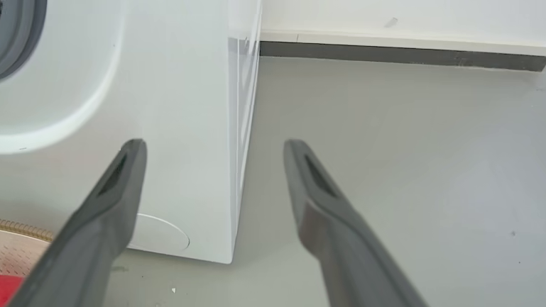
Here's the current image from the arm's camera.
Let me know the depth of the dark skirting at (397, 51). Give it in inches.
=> 35.4 in
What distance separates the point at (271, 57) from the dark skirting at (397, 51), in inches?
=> 12.1 in
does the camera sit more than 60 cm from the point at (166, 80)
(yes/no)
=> No
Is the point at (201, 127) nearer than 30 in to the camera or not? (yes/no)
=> Yes
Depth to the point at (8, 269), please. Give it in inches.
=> 17.6 in
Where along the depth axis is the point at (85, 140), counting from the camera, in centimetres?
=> 32.3 cm
